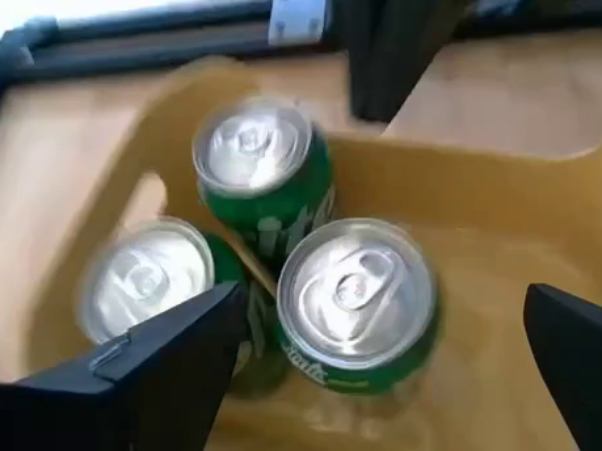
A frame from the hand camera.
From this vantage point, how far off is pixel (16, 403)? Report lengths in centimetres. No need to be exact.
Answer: 4 cm
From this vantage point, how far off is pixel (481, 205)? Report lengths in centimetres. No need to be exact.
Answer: 25 cm
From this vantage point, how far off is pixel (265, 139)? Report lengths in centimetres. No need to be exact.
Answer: 19 cm
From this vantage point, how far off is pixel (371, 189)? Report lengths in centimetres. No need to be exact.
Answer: 27 cm
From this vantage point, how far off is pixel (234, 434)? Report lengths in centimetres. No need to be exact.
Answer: 25 cm
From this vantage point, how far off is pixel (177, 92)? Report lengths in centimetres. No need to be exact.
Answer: 24 cm
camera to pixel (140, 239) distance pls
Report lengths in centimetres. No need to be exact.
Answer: 18 cm
